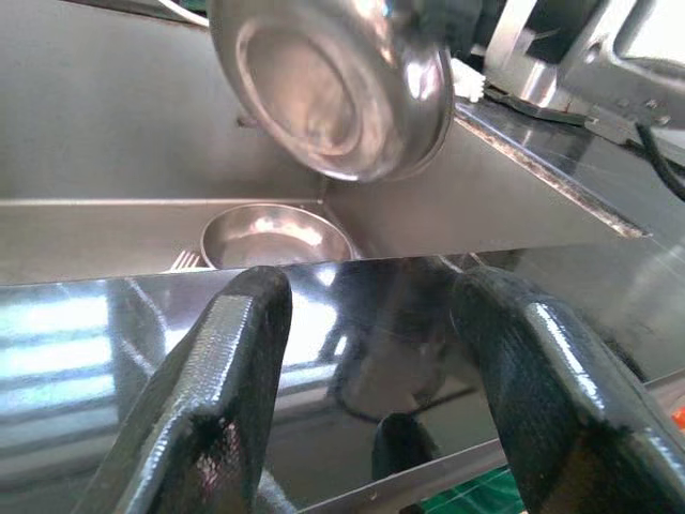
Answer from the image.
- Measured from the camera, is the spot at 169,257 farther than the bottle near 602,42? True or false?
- Not visible
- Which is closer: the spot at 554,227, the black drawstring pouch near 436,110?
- No black drawstring pouch in this image
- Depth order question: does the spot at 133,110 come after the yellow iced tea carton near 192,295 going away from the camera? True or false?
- Not in frame
- The steel bowl near 331,90 — depth? Use metres.
- Approximately 0.208m
- What is the depth value of the spot at 476,186? Use metres.
- Approximately 0.393m
- Give the depth of the spot at 60,304 relative to the camera. Use metres.
- Approximately 0.114m
